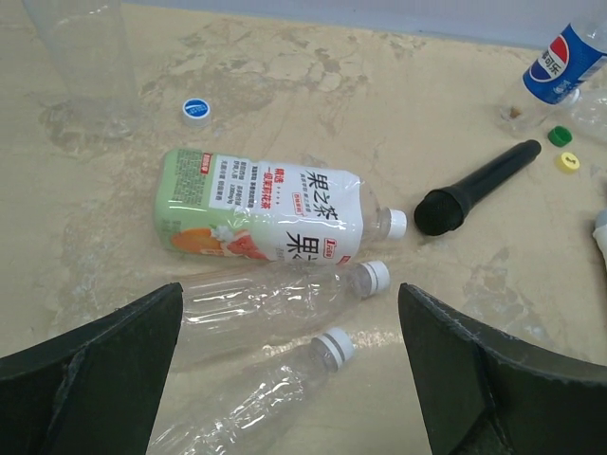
Q: Which should a helper touch first if told to work through the objects from right to left in this photo, the ribbed white cap near (396, 231) or the bottle near (222, 204)?
A: the ribbed white cap
Q: Is the bottle near (222, 204)'s pixel column index in the image lower than the ribbed white cap near (396, 231)'s?
A: yes
